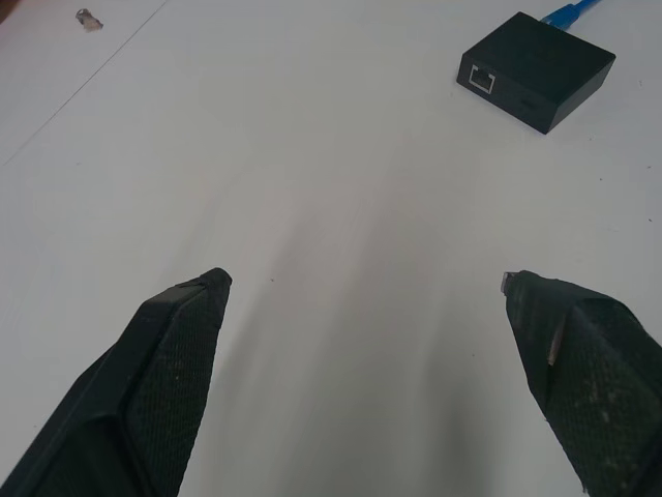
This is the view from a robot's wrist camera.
pixel (x=400, y=358) → pixel (x=437, y=414) length (mm) = 24
pixel (x=437, y=414) depth (from camera) (mm) = 144
estimated depth of pixel (x=413, y=178) (mm) = 198
pixel (x=452, y=267) z distance from camera (mm) = 172
distance between pixel (x=452, y=267) and pixel (x=296, y=379) (mm) = 79
pixel (x=400, y=358) depth value (mm) = 158
